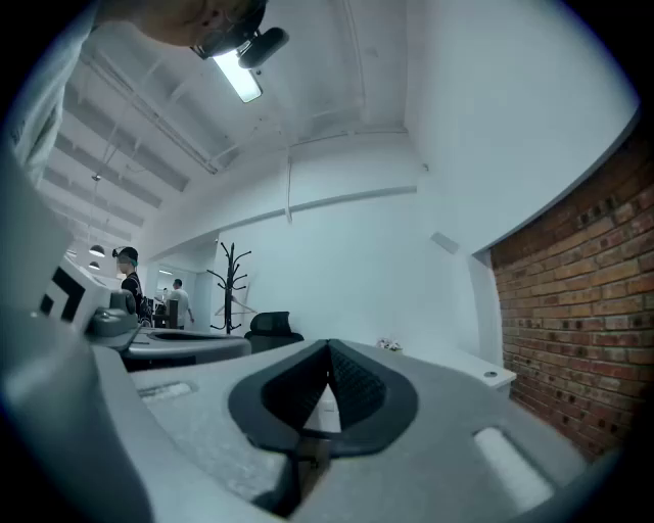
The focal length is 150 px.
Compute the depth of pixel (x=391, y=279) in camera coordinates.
119 cm
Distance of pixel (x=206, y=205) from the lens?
212 cm
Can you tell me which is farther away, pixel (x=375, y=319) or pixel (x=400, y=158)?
pixel (x=400, y=158)
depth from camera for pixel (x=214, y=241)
207 cm
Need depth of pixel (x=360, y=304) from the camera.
119 cm
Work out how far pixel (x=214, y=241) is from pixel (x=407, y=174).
273 cm
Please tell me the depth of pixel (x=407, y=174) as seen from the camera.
136 cm
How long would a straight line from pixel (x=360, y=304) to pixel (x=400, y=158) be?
159 cm
